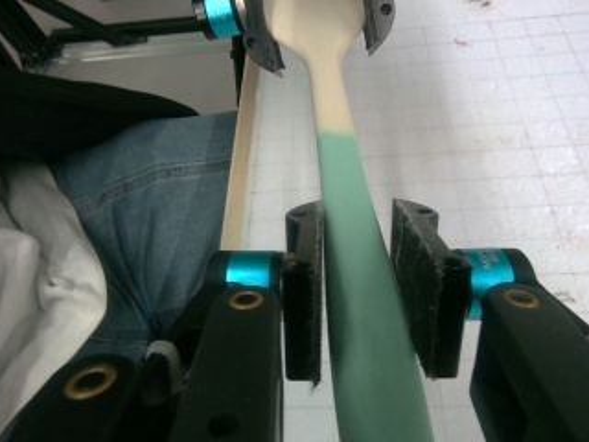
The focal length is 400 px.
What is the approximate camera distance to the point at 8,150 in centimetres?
31.4

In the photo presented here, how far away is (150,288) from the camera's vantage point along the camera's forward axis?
35.5cm

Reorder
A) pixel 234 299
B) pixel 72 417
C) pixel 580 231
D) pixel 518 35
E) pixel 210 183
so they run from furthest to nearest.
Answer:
pixel 210 183, pixel 518 35, pixel 580 231, pixel 234 299, pixel 72 417

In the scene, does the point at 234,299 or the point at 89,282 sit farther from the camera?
the point at 89,282

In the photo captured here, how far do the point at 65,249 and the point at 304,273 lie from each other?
280 mm

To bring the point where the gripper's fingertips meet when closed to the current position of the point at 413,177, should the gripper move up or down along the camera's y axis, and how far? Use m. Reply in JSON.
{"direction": "up", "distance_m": 0.031}

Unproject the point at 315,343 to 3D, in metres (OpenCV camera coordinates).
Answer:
(0.004, 0.023, 0.077)

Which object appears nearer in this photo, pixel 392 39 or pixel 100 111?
pixel 392 39

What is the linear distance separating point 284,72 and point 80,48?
1521 mm

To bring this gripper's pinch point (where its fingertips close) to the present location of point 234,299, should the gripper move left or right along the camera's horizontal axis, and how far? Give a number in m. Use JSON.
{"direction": "left", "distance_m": 0.025}

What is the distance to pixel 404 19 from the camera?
11.81 inches

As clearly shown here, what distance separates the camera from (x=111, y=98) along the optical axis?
0.34 m

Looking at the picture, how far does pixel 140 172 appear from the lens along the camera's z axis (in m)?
0.35

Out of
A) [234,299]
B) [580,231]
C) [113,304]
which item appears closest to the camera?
[234,299]

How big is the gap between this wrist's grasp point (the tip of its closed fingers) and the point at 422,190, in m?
0.13

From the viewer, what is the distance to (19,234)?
266 millimetres

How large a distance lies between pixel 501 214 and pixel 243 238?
0.14 metres

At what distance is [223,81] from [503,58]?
1.13 m

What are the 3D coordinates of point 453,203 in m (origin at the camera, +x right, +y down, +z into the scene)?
(0.088, -0.010, 0.217)

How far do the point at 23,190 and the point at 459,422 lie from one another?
352 millimetres

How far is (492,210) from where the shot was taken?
211 mm

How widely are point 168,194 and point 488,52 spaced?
0.892ft

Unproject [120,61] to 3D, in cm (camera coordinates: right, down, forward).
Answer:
(-60.4, -55.4, 141.9)

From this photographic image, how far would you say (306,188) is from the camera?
237 mm

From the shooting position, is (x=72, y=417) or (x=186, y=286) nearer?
(x=72, y=417)

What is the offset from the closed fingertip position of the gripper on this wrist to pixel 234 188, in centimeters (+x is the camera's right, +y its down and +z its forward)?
(-5.2, -2.6, 13.8)

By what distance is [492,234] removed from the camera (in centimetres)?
20.4
